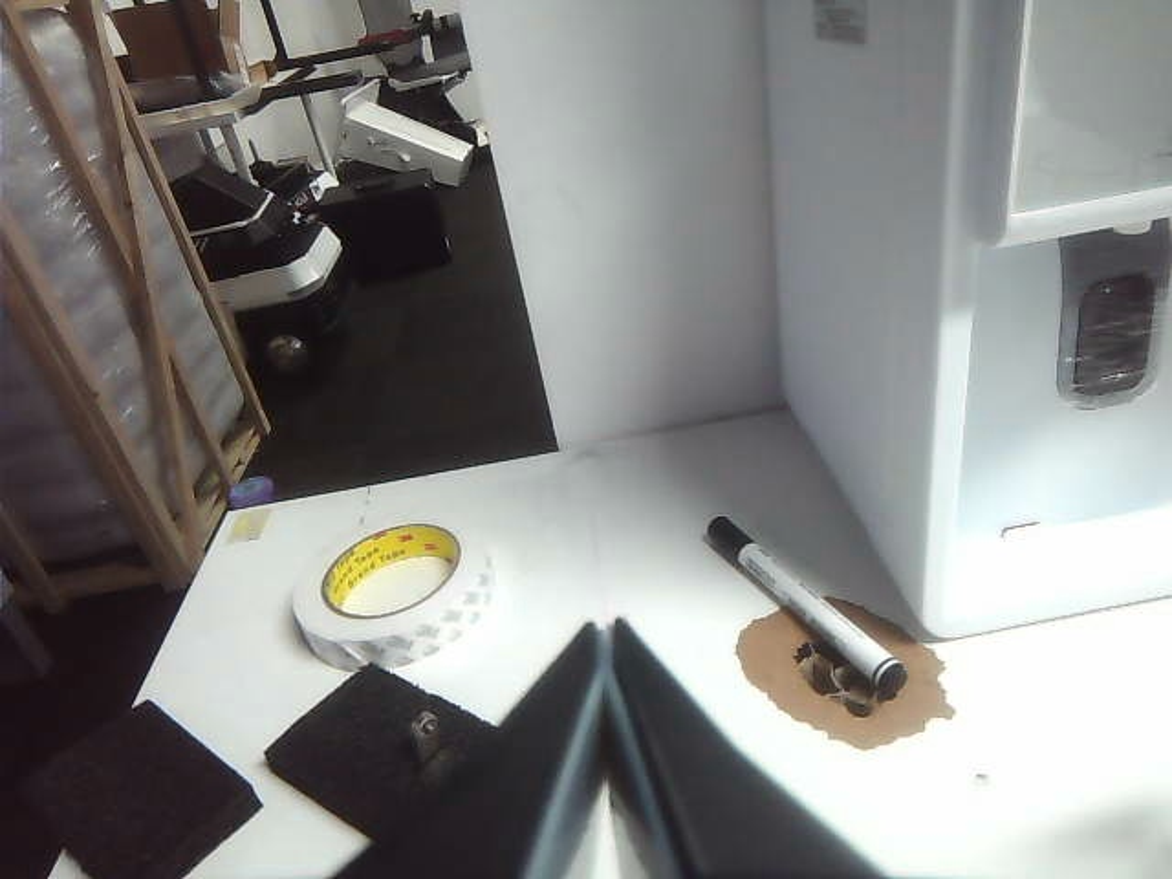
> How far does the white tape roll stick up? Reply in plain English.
It stands 2.3 cm high.
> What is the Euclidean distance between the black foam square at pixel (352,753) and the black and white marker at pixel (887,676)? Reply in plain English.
Approximately 26.8 cm.
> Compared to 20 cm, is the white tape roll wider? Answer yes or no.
no
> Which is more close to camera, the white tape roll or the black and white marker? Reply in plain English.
The black and white marker.
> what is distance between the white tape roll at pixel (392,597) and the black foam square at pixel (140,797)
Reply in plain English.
Roughly 16.4 cm in a straight line.
